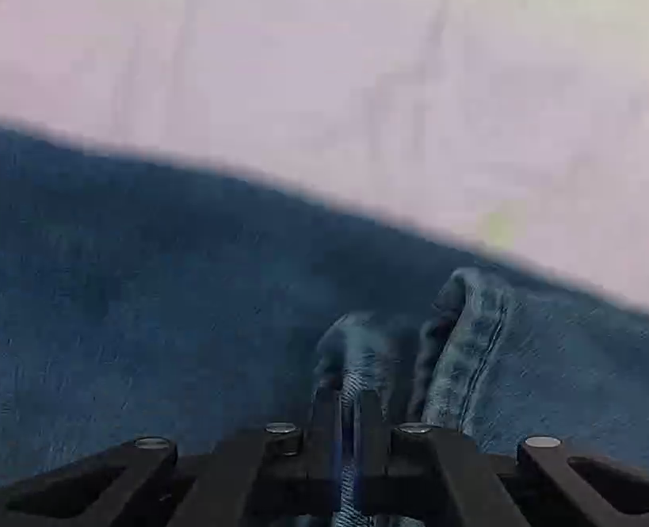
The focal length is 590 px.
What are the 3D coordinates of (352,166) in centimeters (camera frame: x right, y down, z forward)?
(1.2, -4.3, 26.1)

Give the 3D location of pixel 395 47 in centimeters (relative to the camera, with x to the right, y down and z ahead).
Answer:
(3.9, -12.0, 31.2)

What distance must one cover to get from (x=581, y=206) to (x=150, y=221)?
0.738ft

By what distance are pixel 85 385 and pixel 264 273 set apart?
69 mm

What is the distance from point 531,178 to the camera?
0.970ft

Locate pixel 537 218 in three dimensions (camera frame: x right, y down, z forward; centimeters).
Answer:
(10.6, -2.2, 28.3)

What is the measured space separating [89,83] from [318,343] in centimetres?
15.8

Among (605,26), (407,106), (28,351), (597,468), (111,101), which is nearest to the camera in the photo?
(597,468)

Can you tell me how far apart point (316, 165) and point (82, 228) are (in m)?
0.111

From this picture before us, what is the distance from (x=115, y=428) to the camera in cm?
16.3

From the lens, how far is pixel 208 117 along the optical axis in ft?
0.827

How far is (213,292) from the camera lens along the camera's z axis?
0.189m

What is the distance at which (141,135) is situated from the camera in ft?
0.779

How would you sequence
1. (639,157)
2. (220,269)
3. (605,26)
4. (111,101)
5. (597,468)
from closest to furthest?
(597,468) → (220,269) → (111,101) → (639,157) → (605,26)

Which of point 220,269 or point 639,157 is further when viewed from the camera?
point 639,157

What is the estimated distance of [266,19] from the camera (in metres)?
0.294

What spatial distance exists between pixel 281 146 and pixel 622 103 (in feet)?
0.845

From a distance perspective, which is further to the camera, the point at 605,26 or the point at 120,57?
the point at 605,26

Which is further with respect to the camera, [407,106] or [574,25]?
[574,25]

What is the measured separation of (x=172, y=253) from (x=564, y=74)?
292 mm

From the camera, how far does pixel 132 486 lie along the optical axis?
0.081 metres

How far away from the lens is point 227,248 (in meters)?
0.195

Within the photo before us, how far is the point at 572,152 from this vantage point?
318 millimetres
